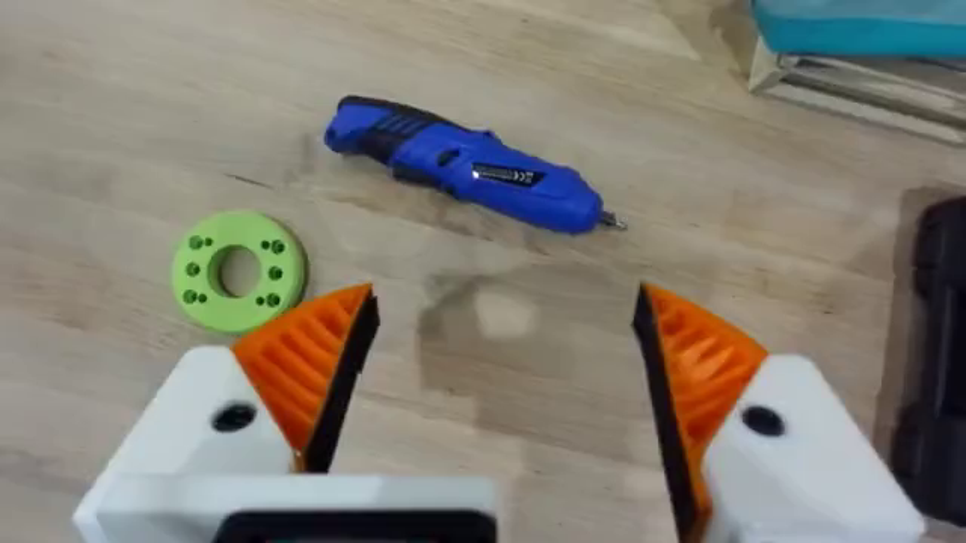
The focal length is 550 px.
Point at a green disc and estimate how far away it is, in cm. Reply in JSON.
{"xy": [230, 314], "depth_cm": 39.0}
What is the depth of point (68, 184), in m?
0.413
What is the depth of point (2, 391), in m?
0.400
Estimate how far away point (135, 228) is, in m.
0.413
